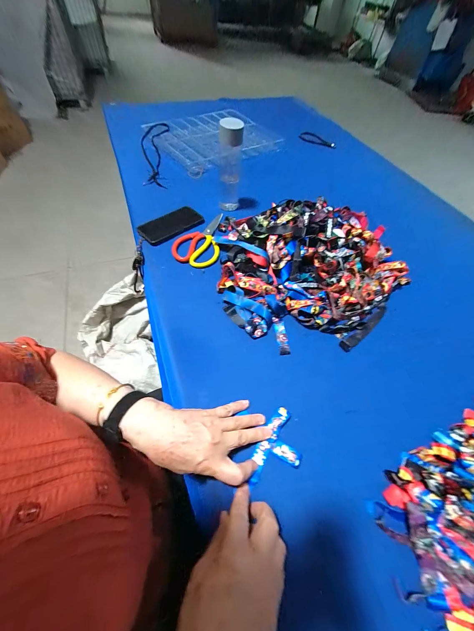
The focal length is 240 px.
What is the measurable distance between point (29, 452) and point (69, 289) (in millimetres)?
1597

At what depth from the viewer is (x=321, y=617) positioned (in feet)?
1.084

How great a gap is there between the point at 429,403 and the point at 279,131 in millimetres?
1147

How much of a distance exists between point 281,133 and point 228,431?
1.196 meters

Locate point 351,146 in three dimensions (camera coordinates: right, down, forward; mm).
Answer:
(481, -713, 989)

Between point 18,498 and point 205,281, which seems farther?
point 205,281

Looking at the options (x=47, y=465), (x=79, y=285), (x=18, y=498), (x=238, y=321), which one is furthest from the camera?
(x=79, y=285)

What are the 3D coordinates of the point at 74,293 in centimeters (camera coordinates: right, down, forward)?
(-101.8, -14.0, 147.4)

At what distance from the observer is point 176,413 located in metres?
0.318

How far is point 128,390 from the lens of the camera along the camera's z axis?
33.9 centimetres

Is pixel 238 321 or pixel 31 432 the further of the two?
pixel 238 321

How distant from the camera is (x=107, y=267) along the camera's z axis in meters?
1.549

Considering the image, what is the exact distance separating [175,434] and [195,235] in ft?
1.536

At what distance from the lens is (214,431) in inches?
12.44

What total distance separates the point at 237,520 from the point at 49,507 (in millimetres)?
185

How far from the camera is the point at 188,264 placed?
0.549 metres

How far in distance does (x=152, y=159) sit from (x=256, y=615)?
3.679ft

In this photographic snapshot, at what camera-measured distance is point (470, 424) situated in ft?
1.278

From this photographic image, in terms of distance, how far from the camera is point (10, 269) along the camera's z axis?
159.3 centimetres

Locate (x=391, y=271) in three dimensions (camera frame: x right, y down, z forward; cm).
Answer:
(35.1, -9.9, 53.6)

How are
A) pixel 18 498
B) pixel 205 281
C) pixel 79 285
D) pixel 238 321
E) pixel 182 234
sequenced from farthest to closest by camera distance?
pixel 79 285 → pixel 182 234 → pixel 205 281 → pixel 238 321 → pixel 18 498

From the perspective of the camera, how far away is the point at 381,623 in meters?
0.288

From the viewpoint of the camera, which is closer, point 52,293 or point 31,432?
point 31,432
